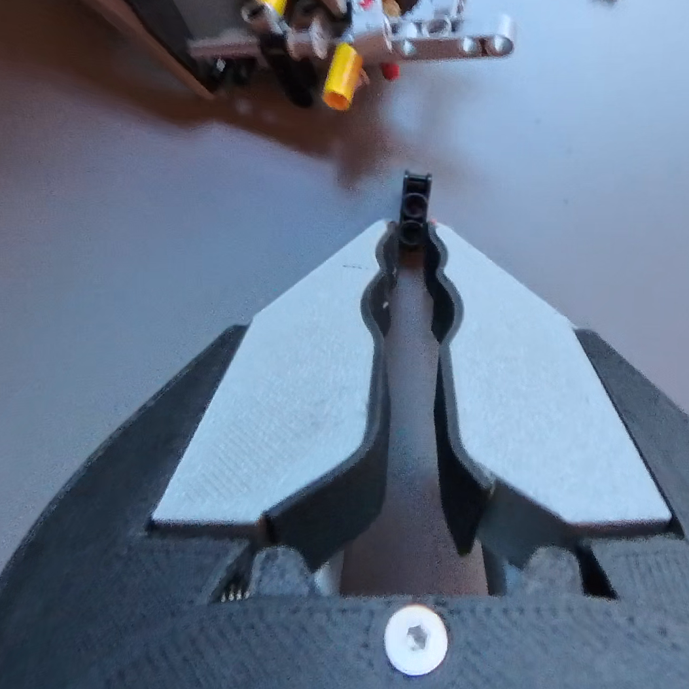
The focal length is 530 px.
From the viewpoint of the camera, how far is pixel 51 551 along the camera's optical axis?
0.228ft

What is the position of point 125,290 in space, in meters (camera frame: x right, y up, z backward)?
(-0.058, 0.016, -0.153)

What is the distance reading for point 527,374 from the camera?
84mm

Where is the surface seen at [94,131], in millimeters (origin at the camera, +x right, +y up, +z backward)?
(-72, 64, -159)

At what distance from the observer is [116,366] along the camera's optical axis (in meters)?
0.150

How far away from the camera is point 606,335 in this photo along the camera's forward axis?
0.477 ft

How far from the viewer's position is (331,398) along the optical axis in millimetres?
84

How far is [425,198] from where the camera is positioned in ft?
0.471

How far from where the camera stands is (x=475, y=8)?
16.0 cm

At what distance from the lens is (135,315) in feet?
0.498

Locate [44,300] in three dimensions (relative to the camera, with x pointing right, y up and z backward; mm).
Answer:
(-79, 14, -153)

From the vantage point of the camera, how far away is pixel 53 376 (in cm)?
15.1
